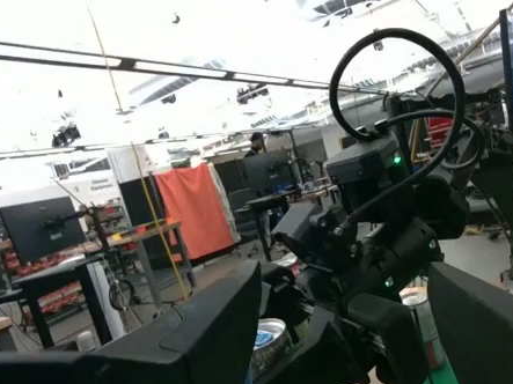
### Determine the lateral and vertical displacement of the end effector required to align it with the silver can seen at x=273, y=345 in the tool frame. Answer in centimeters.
left by 3.6, then down by 11.7

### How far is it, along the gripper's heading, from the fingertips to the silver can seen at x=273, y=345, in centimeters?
11.2

